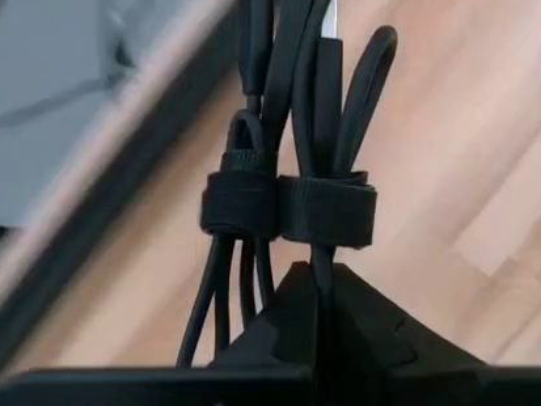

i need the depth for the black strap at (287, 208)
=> 9.4 cm
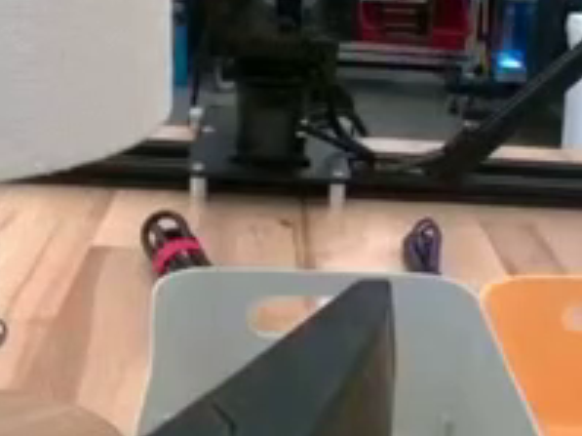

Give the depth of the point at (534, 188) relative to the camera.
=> 84.5 cm
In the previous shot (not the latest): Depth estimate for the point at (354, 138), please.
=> 9.8 cm
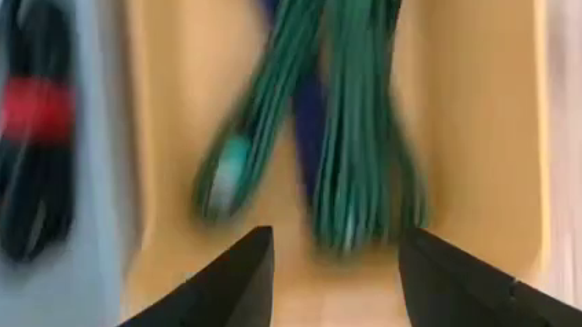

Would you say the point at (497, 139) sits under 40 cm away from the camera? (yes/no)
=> yes
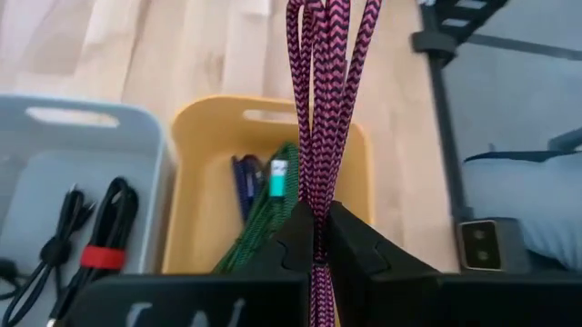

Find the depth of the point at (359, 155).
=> 22.5 cm
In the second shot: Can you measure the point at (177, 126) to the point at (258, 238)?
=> 17.6 cm
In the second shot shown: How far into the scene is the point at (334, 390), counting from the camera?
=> 7.8 cm
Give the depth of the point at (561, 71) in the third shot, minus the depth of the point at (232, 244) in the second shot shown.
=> -48.2 cm
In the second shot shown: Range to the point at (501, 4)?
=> 422.0 cm
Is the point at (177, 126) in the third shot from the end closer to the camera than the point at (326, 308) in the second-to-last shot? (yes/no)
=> no
